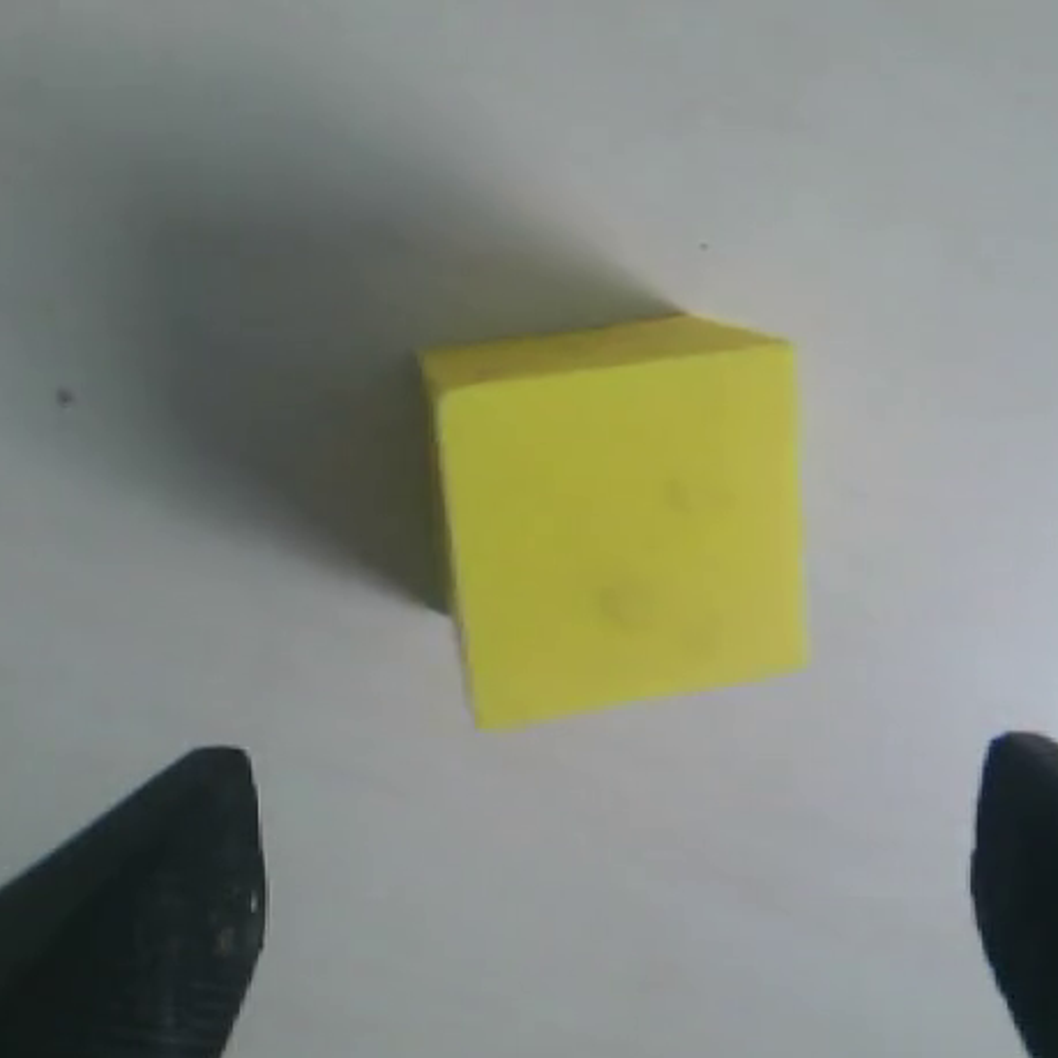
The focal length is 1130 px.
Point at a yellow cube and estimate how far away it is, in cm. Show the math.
Location: (621, 459)
Opposite edges: (447, 541), (799, 492)
Size in pixels = sqrt((799 - 447)**2 + (541 - 492)**2) = 355 px
True size ~ 6.1 cm
Distance from the camera = focal length * true size / size in pixels = 1130 * 6.1 / 355 = 19.4 cm
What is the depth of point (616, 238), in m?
0.239
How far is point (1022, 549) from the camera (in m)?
0.279
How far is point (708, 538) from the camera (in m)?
0.196
